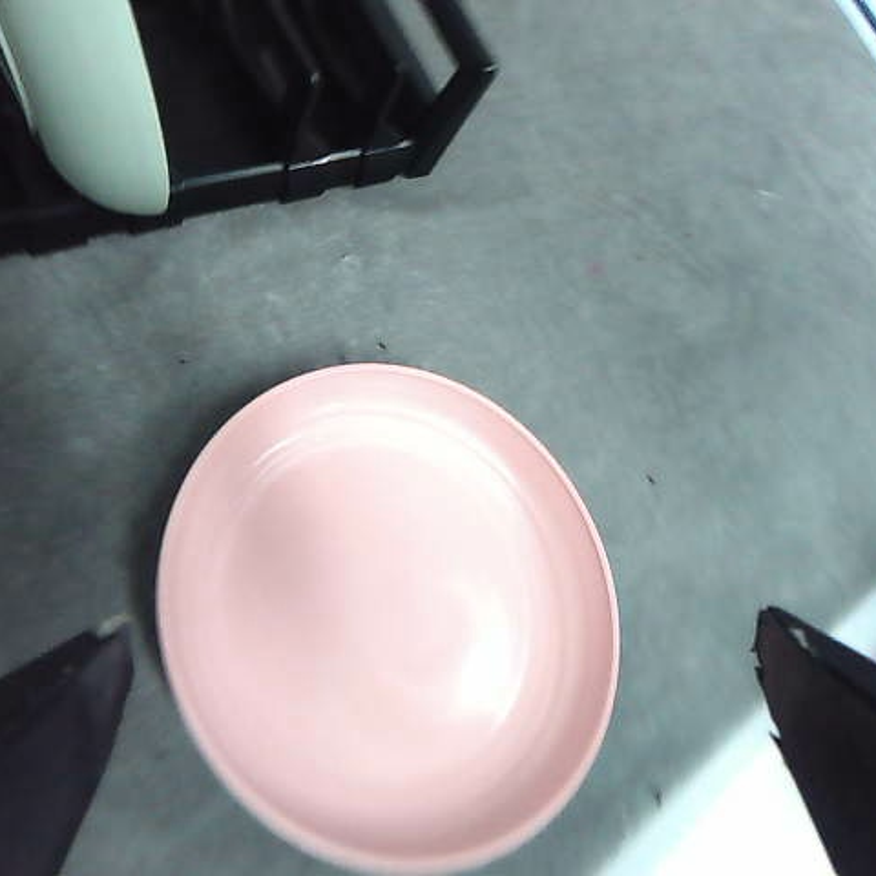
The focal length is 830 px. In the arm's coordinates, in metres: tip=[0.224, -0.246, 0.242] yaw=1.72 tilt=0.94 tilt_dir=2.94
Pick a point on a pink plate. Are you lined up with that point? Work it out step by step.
Pink plate: at (389, 619)
Where the gripper would land if lowered straight down: (192, 796)
Gap right in the image ≈ 0.070 m
Gap up in the image ≈ 0.069 m
Image right, in the arm's axes = (cos(yaw), sin(yaw)) = (cos(1.72), sin(1.72)) = (-0.149, 0.989)
Image up, in the arm's axes = (-sin(yaw), cos(yaw)) = (-0.989, -0.149)
Move = gap right * image right + gap up * image up = 0.070 * (-0.149, 0.989) + 0.069 * (-0.989, -0.149) = (-0.079, 0.059) m
Target = tip + move = (0.224, -0.246) + (-0.079, 0.059) = (0.145, -0.187) m
Length of the move = sqrt((-0.079)^2 + 0.059^2) = 0.099 m
Lined up (within 0.02 m)? 0.099 >= 0.02, so no
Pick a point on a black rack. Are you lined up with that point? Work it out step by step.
Black rack: at (289, 99)
Where the gripper would land if lowered straight down: (192, 796)
Gap right in the image ≈ -0.009 m, after correcting for the viewing angle (in raw pixels, the point is right of the landing spot)
Gap up in the image ≈ 0.282 m
Image right, in the arm's axes = (cos(yaw), sin(yaw)) = (cos(1.72), sin(1.72)) = (-0.149, 0.989)
Image up, in the arm's axes = (-sin(yaw), cos(yaw)) = (-0.989, -0.149)
Move = gap right * image right + gap up * image up = -0.009 * (-0.149, 0.989) + 0.282 * (-0.989, -0.149) = (-0.278, -0.051) m
Target = tip + move = (0.224, -0.246) + (-0.278, -0.051) = (-0.054, -0.297) m
Length of the move = sqrt((-0.278)^2 + (-0.051)^2) = 0.283 m
Lined up (within 0.02 m)? 0.283 >= 0.02, so no
